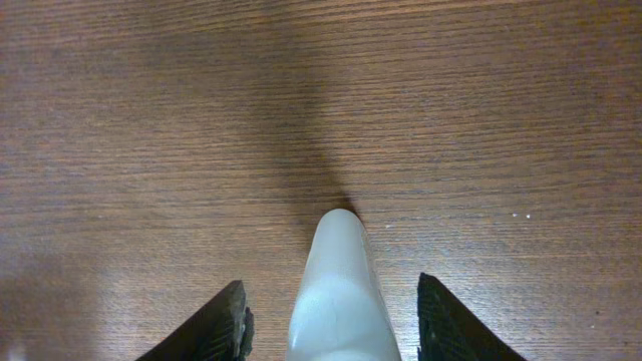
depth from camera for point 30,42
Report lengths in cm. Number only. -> 17.6
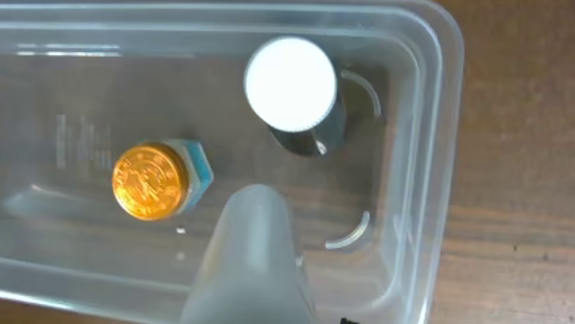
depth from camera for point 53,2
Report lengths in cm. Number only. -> 19.9
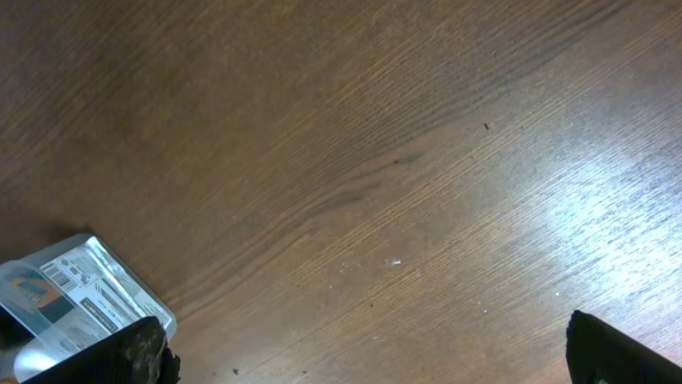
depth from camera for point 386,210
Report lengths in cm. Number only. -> 29.8
